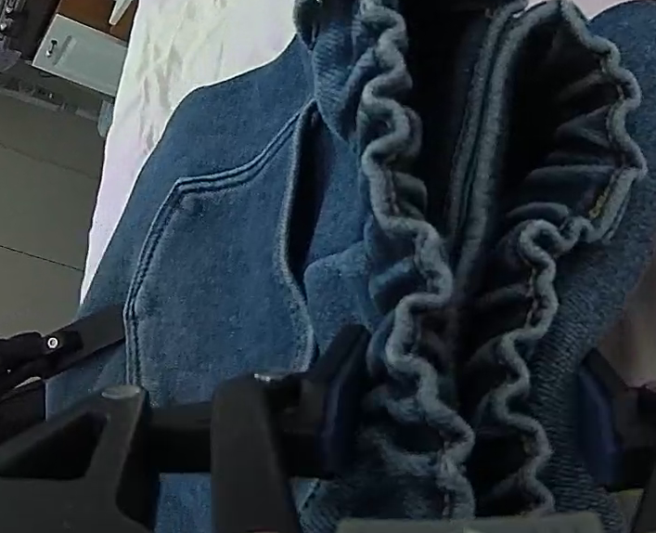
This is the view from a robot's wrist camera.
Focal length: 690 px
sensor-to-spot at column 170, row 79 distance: 0.79 metres.
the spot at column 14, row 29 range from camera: 2.00 metres.
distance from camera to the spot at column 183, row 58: 0.78 metres.
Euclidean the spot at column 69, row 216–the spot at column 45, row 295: 0.40 metres.
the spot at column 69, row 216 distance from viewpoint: 3.24 metres.
